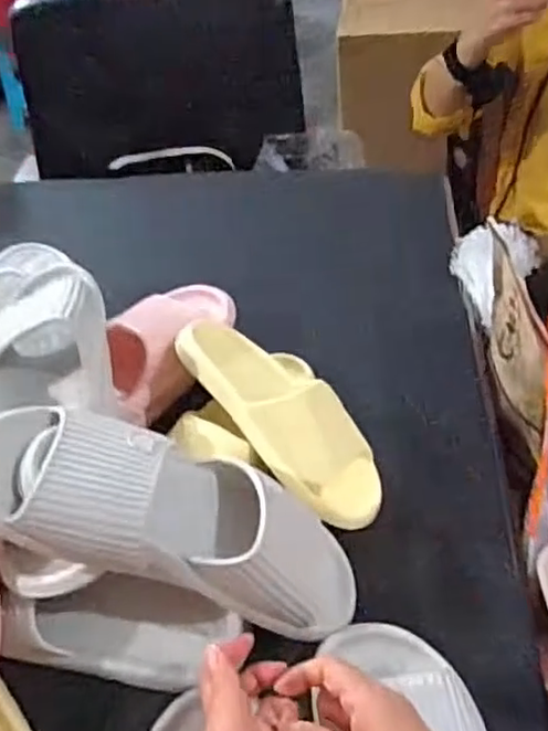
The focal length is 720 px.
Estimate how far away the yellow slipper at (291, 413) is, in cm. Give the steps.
Edge pixels: (201, 320), (369, 525)
Real size across the view ≈ 23.7 cm
Size in pixels = √((369 − 201)² + (525 − 320)²) = 265 px
Distance = focal length × real size / size in pixels = 720 × 23.7 / 265 = 64.4 cm
